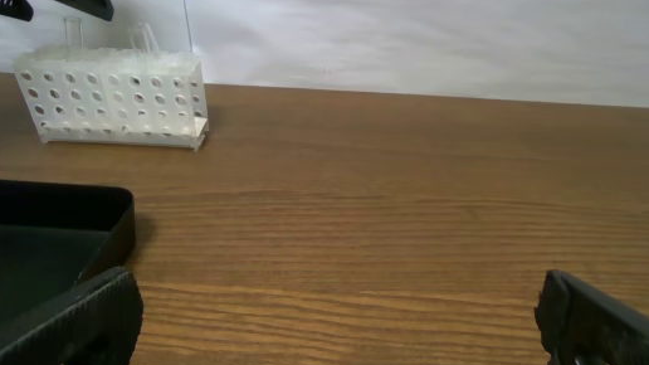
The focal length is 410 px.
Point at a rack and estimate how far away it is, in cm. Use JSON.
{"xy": [113, 100], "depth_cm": 43.7}
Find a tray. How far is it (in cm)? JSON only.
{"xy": [25, 205], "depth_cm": 33.6}
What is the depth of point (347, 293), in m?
0.307
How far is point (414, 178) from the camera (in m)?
0.441
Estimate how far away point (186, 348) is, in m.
0.264
